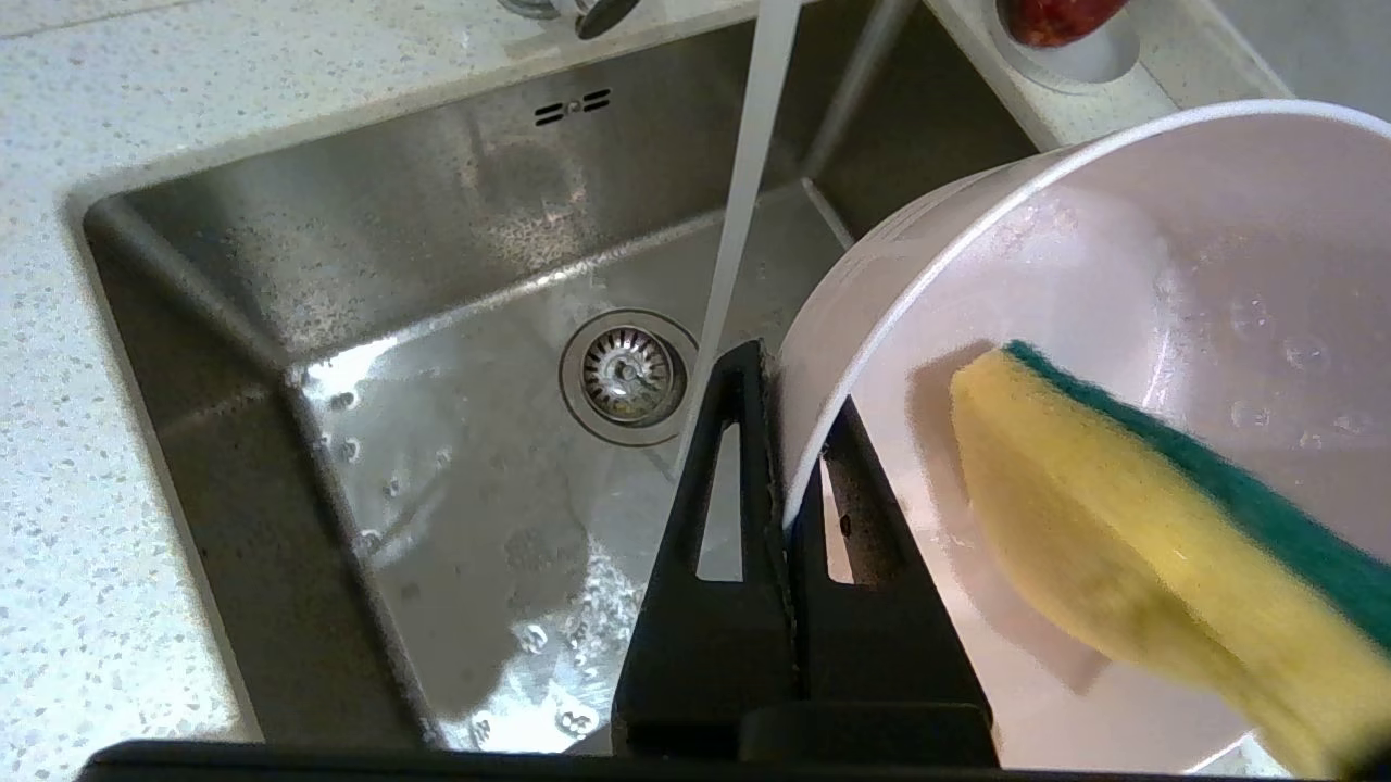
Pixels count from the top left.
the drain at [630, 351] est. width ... 10.0 cm
